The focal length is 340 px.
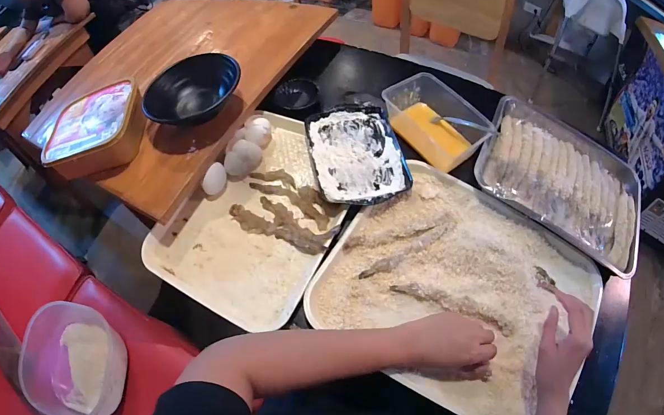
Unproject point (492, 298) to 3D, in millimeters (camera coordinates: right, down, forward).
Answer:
(227, 124, 431)

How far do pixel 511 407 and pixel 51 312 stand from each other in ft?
3.15

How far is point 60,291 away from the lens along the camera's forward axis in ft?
2.28

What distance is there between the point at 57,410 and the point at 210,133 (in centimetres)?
69.2

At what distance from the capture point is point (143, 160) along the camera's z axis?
1.626 feet

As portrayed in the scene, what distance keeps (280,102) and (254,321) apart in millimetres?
399

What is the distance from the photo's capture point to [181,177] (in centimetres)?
47.6

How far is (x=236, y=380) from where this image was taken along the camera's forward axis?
0.28 m

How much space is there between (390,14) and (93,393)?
2246mm

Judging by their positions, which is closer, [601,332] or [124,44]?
[601,332]

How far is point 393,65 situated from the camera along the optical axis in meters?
0.74

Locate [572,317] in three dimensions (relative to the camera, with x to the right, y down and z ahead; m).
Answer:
(0.292, 0.124, 0.319)

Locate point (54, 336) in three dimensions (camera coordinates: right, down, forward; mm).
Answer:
(-659, 307, 575)

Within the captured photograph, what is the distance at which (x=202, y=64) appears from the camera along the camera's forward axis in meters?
0.53

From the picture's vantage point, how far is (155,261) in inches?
18.74

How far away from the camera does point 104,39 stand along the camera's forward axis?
1.05 m

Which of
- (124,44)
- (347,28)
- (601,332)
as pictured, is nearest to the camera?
(601,332)

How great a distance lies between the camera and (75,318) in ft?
1.93

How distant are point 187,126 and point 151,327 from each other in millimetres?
461

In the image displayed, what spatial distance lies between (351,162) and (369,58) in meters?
0.35

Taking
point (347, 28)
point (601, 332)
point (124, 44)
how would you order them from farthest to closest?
1. point (347, 28)
2. point (124, 44)
3. point (601, 332)

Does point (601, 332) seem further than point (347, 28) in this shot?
No
